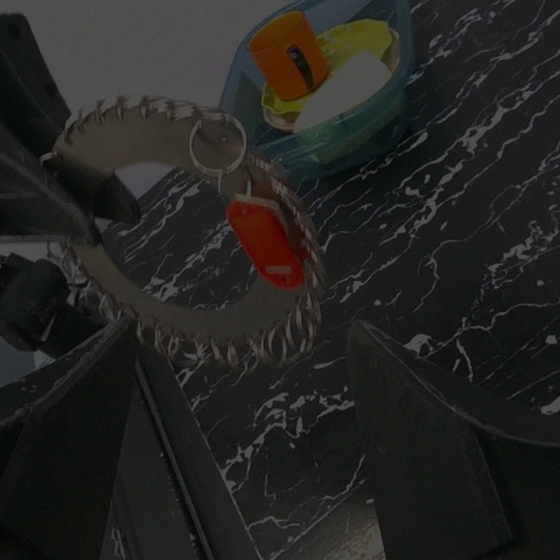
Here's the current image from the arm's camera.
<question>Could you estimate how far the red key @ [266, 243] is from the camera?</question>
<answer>201 millimeters</answer>
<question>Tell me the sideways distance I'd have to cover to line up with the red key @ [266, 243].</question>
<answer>Right by 10 millimeters</answer>
